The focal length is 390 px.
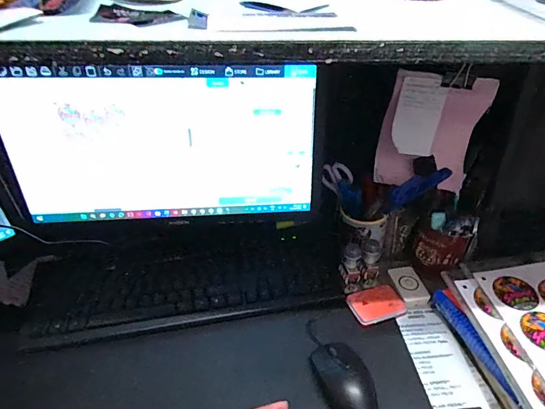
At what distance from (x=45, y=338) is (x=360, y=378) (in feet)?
1.401

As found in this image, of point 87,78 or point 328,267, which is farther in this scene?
point 328,267

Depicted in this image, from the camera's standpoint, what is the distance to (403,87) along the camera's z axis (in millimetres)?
516

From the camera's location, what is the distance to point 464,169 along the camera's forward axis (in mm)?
586

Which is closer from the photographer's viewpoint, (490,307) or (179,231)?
(490,307)

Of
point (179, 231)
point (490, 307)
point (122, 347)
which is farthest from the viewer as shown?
point (179, 231)

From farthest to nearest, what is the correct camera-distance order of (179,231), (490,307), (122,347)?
(179,231), (122,347), (490,307)

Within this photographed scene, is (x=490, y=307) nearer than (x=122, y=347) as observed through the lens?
Yes

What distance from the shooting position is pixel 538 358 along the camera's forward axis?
445 mm

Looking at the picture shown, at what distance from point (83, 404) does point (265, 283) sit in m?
0.292

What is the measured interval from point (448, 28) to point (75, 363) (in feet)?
1.931

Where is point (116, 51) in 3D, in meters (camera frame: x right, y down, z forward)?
(-0.103, -0.101, 0.281)

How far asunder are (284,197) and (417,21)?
0.333 metres

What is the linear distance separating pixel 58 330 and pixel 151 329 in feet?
0.404

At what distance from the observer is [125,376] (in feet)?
1.801

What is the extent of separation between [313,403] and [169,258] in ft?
0.975

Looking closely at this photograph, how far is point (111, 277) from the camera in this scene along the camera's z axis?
0.588m

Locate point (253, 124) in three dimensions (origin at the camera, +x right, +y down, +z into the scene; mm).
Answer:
(-24, -109, 563)

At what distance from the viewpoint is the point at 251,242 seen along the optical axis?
2.068 feet

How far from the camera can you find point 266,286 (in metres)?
0.595

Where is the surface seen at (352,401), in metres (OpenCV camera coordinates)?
(0.097, 0.238, 0.453)

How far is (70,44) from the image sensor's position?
27.6 centimetres

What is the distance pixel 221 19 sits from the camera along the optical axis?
30.7 centimetres
